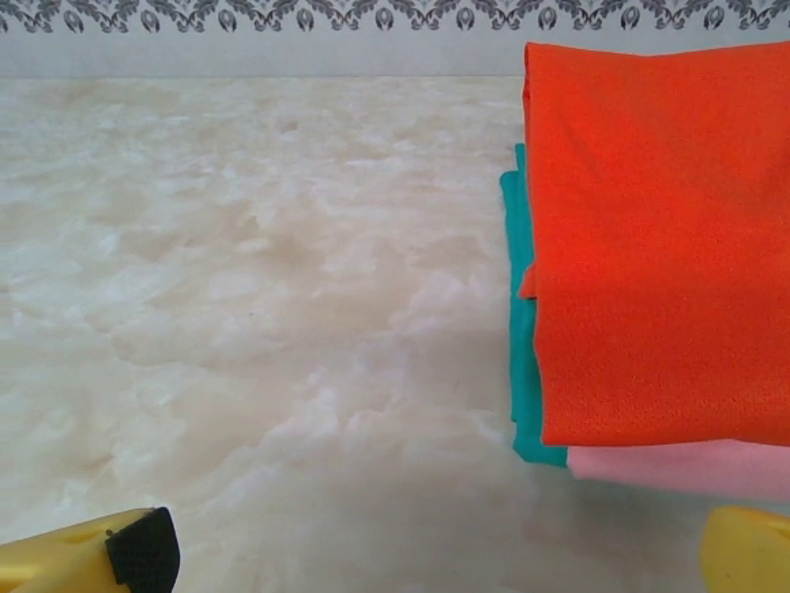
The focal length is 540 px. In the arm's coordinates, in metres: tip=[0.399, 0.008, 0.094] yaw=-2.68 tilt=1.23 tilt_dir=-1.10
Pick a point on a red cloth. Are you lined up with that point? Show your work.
Red cloth: pixel (700, 180)
Spot straight below the gripper: below the picture
Gap right in the picture: about 0.095 m
Gap up in the picture: about 0.133 m
Picture right, in the arm's axes = (cos(yaw), sin(yaw)) = (cos(-2.68), sin(-2.68)) = (-0.895, -0.445)
Picture up, in the arm's axes = (-sin(yaw), cos(yaw)) = (0.445, -0.895)
Move = gap right * picture right + gap up * picture up = 0.095 * (-0.895, -0.445) + 0.133 * (0.445, -0.895) = (-0.026, -0.161) m
Target = tip + move = (0.399, 0.008) + (-0.026, -0.161) = (0.373, -0.153) m
Distance to move = sqrt((-0.026)^2 + (-0.161)^2) = 0.163 m
Lined up (within 0.02 m)? 0.163 >= 0.02, so no
